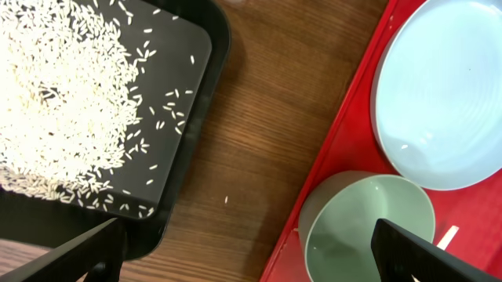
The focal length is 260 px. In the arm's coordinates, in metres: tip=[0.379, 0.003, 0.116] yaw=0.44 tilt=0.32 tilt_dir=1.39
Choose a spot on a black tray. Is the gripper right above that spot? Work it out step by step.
Black tray: at (39, 222)
Spot straight below the gripper: (222, 152)
Error right in the image ≈ -0.132 m
Error up in the image ≈ -0.041 m
Image right, in the arm's axes = (cos(yaw), sin(yaw)) = (cos(0.44), sin(0.44)) = (0.905, 0.426)
Image up, in the arm's axes = (-sin(yaw), cos(yaw)) = (-0.426, 0.905)
Move = error right × image right + error up × image up = -0.132 × (0.905, 0.426) + (-0.041) × (-0.426, 0.905) = (-0.102, -0.093) m
Target = tip + move = (0.379, 0.003) + (-0.102, -0.093) = (0.277, -0.090) m
Length of the move = √((-0.102)² + (-0.093)²) = 0.138 m
Lined up (within 0.02 m)? 0.138 ≥ 0.02, so no
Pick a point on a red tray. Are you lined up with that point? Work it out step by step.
Red tray: at (467, 207)
Spot straight below the gripper: (222, 152)
Error right in the image ≈ 0.274 m
Error up in the image ≈ -0.074 m
Image right, in the arm's axes = (cos(yaw), sin(yaw)) = (cos(0.44), sin(0.44)) = (0.905, 0.426)
Image up, in the arm's axes = (-sin(yaw), cos(yaw)) = (-0.426, 0.905)
Move = error right × image right + error up × image up = 0.274 × (0.905, 0.426) + (-0.074) × (-0.426, 0.905) = (0.279, 0.050) m
Target = tip + move = (0.379, 0.003) + (0.279, 0.050) = (0.658, 0.053) m
Length of the move = √(0.279² + 0.050²) = 0.283 m
Lined up (within 0.02 m)? 0.283 ≥ 0.02, so no
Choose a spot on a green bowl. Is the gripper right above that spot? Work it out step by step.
Green bowl: at (358, 197)
Spot straight below the gripper: (222, 152)
Error right in the image ≈ 0.130 m
Error up in the image ≈ -0.048 m
Image right, in the arm's axes = (cos(yaw), sin(yaw)) = (cos(0.44), sin(0.44)) = (0.905, 0.426)
Image up, in the arm's axes = (-sin(yaw), cos(yaw)) = (-0.426, 0.905)
Move = error right × image right + error up × image up = 0.130 × (0.905, 0.426) + (-0.048) × (-0.426, 0.905) = (0.138, 0.012) m
Target = tip + move = (0.379, 0.003) + (0.138, 0.012) = (0.517, 0.015) m
Length of the move = √(0.138² + 0.012²) = 0.139 m
Lined up (within 0.02 m)? 0.139 ≥ 0.02, so no
